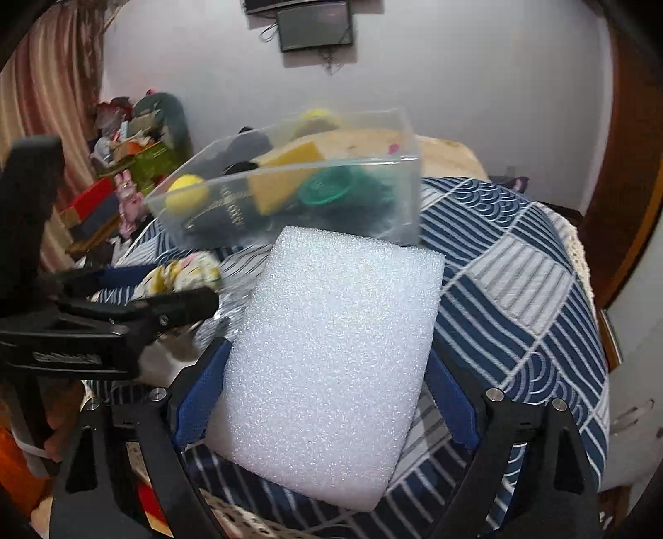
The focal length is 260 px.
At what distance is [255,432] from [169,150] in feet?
5.956

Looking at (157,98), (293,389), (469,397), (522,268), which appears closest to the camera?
(469,397)

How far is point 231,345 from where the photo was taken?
0.346 feet

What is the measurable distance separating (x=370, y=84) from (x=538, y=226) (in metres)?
1.391

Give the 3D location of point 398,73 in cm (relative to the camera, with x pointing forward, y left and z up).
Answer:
(103.7, -40.9, 110.8)

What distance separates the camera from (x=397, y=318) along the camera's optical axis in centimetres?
9.2

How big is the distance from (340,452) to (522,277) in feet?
0.540

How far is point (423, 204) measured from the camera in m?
0.222

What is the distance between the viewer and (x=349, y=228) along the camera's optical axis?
190 mm

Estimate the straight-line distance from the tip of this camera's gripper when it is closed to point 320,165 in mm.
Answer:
109

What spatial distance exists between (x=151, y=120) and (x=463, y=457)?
194.6cm

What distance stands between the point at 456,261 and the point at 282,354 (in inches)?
5.46

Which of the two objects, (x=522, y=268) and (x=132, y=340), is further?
(x=522, y=268)

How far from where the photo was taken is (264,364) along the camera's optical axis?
0.095 metres

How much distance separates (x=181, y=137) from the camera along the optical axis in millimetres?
1329

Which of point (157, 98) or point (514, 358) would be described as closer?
point (514, 358)

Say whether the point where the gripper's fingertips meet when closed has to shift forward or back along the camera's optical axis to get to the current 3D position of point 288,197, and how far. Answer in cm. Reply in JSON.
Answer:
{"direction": "forward", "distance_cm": 4.8}

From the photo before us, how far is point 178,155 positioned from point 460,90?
1819mm

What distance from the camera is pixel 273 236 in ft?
0.699

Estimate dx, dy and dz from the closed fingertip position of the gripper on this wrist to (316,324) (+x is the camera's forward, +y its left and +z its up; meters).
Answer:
(-0.031, 0.004, 0.018)

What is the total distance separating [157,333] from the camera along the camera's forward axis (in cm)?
9.5

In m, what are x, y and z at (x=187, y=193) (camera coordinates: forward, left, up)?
(0.186, 0.115, 0.069)

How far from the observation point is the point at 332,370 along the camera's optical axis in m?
0.089

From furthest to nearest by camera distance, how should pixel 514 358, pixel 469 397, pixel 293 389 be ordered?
pixel 514 358, pixel 293 389, pixel 469 397

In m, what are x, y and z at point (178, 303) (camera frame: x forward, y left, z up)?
(0.111, 0.071, -0.014)

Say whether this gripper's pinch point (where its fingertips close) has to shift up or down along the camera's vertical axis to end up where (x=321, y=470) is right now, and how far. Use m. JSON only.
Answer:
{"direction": "down", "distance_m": 0.035}

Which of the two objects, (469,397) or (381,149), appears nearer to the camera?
(469,397)
